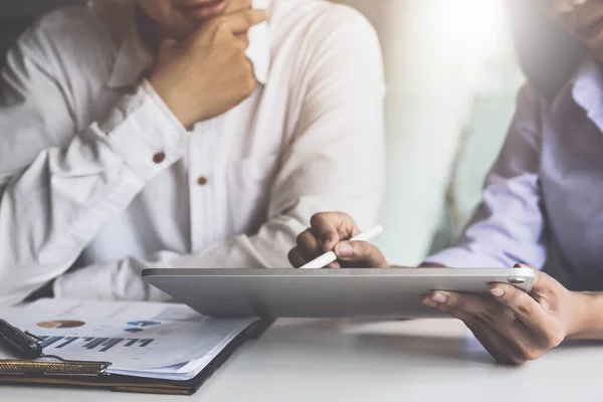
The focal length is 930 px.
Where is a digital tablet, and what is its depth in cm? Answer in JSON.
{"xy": [327, 289], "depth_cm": 64.2}
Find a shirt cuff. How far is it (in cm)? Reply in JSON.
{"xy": [145, 132], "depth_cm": 84.2}
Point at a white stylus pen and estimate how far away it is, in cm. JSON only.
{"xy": [332, 254], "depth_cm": 72.2}
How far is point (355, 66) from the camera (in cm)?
86.9
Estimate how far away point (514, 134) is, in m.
0.85
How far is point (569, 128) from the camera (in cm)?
84.6
